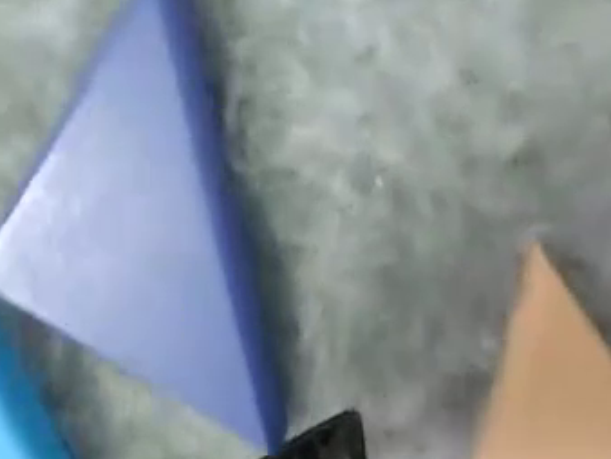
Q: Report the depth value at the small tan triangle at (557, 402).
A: 0.109 metres
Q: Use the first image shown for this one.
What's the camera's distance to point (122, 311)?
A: 0.112 metres
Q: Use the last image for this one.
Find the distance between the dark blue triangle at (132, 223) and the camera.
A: 0.107 metres
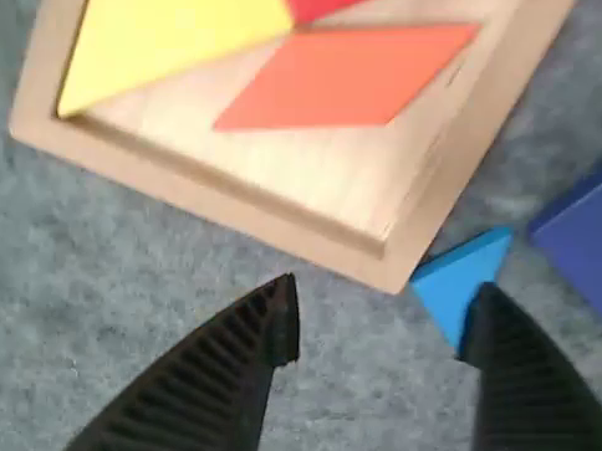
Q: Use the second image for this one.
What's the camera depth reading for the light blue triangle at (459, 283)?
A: 0.175 metres
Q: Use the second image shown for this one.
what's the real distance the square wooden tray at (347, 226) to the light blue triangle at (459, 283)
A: 0.039 metres
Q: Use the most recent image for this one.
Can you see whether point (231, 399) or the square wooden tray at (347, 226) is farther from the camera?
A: The square wooden tray at (347, 226)
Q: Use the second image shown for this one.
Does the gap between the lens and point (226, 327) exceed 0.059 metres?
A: Yep
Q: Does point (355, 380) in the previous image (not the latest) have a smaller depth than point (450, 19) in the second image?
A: Yep
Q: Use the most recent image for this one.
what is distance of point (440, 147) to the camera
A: 0.160 metres
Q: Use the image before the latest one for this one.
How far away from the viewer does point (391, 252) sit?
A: 0.110 metres
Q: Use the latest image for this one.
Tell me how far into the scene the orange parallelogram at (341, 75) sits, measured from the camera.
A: 0.155 metres
